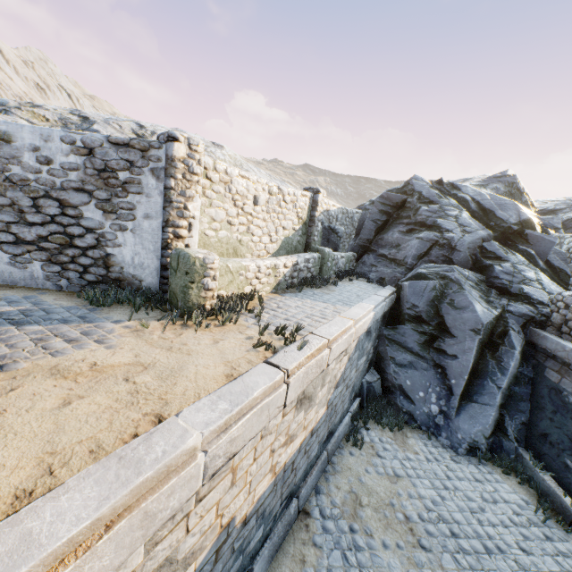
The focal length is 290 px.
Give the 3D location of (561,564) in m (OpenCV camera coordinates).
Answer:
(4.99, 5.03, 5.17)

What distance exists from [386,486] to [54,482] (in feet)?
21.1

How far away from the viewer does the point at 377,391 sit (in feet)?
30.6

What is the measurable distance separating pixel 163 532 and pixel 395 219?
510 inches

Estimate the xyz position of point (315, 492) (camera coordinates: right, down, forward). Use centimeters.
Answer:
(59, 421, 585)

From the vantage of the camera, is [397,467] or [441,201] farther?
[441,201]

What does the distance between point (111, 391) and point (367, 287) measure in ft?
29.6

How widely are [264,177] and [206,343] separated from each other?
17.7m

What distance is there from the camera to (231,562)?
3.61m

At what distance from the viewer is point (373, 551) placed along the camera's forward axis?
492 cm

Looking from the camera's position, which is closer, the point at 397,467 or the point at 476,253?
the point at 397,467

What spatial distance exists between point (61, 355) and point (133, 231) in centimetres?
273

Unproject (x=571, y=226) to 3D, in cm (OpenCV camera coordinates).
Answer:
(1474, -307, 1477)

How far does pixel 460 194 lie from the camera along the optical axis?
38.2 feet

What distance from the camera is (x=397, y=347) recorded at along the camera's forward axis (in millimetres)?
9094

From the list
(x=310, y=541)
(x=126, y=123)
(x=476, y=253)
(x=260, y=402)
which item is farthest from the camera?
(x=126, y=123)

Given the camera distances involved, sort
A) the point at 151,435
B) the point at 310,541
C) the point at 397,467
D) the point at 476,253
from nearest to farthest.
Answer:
1. the point at 151,435
2. the point at 310,541
3. the point at 397,467
4. the point at 476,253

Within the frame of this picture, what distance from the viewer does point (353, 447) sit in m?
7.20

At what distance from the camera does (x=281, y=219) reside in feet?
29.1

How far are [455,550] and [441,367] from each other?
4458 mm

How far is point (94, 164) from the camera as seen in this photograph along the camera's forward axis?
5145 mm

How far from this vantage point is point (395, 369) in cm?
884

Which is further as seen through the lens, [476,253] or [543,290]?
[476,253]
